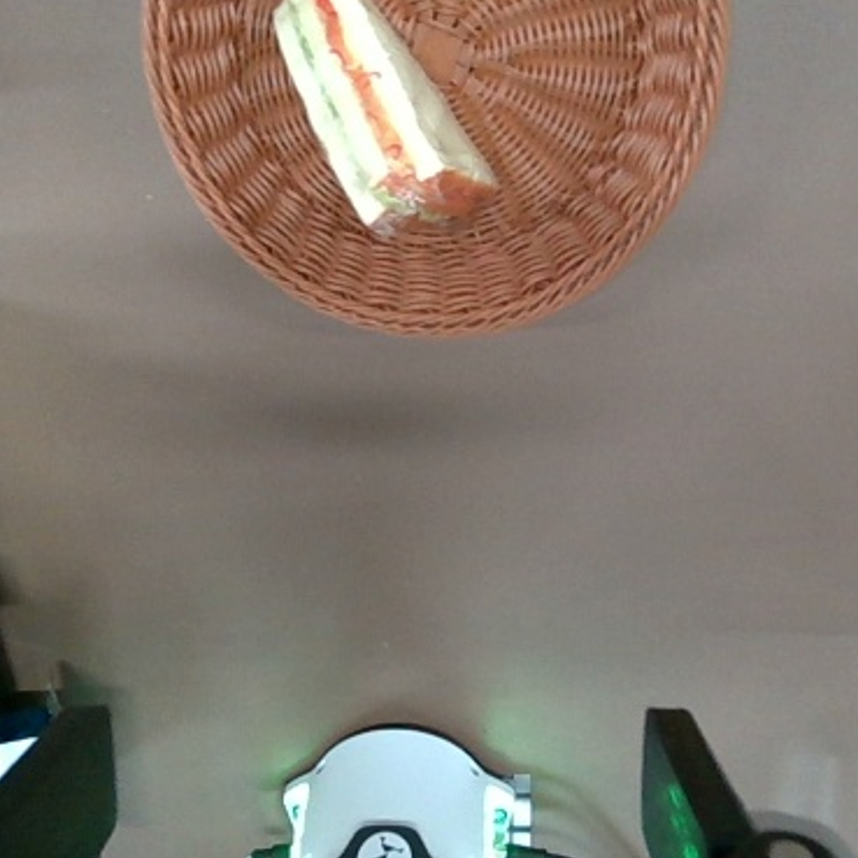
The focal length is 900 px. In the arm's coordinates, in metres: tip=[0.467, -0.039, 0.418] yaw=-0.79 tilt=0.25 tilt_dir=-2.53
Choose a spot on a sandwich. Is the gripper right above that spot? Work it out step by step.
Sandwich: pixel (408, 163)
Spot straight below the gripper: (456, 247)
Offset right in the image ≈ -0.018 m
Offset up in the image ≈ 0.061 m
Image right, in the arm's axes = (cos(yaw), sin(yaw)) = (cos(-0.79), sin(-0.79)) = (0.704, -0.710)
Image up, in the arm's axes = (-sin(yaw), cos(yaw)) = (0.710, 0.704)
Move = offset right × image right + offset up × image up = -0.018 × (0.704, -0.710) + 0.061 × (0.710, 0.704) = (0.031, 0.056) m
New position = tip + move = (0.467, -0.039) + (0.031, 0.056) = (0.498, 0.017) m
Length of the move = √(0.031² + 0.056²) = 0.064 m
Lined up (within 0.02 m)? 0.064 ≥ 0.02, so no
